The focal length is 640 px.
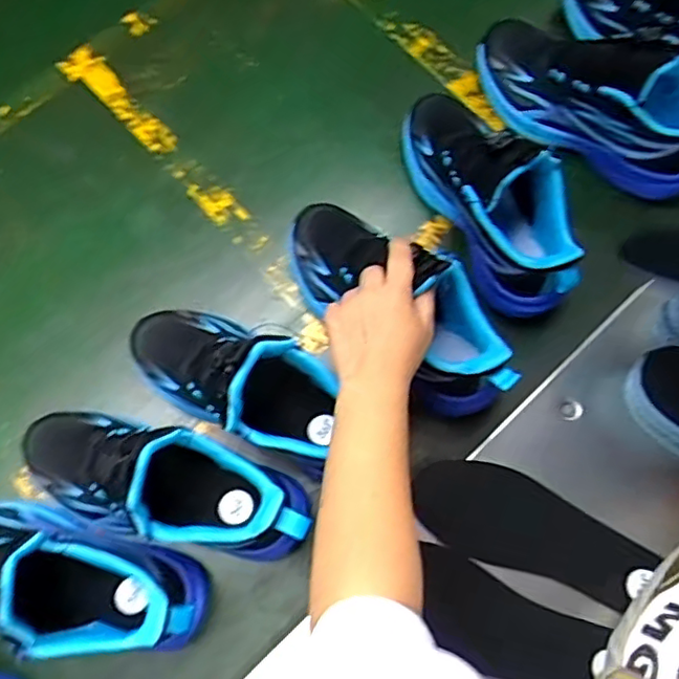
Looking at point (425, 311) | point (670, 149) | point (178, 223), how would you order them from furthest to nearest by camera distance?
point (178, 223), point (670, 149), point (425, 311)

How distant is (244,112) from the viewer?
0.665 meters

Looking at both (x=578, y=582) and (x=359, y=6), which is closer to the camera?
(x=578, y=582)

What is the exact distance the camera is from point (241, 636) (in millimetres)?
530

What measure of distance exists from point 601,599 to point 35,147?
70.2cm

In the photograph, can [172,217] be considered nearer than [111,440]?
No

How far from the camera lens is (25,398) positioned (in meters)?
0.602

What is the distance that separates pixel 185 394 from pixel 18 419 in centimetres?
17.7

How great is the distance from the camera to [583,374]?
1.945 ft

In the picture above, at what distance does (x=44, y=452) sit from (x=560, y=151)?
569mm

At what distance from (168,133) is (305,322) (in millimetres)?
259

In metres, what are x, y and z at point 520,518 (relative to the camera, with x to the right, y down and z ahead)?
(0.154, 0.152, 0.543)

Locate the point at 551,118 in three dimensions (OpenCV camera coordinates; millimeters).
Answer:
(212, -221, 637)

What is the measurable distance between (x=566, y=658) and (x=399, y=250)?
0.353 m

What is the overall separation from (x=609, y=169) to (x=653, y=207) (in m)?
0.059

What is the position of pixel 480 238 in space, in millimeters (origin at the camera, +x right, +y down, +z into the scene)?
(125, -90, 566)

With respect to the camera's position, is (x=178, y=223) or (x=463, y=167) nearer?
(x=463, y=167)

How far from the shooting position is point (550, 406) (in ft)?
1.932

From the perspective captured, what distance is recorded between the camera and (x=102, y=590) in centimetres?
52.1

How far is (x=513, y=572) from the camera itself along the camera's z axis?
533 millimetres

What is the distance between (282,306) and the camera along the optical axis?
631 mm

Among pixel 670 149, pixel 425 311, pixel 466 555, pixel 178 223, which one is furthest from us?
pixel 178 223

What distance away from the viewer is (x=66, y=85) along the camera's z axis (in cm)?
70.2
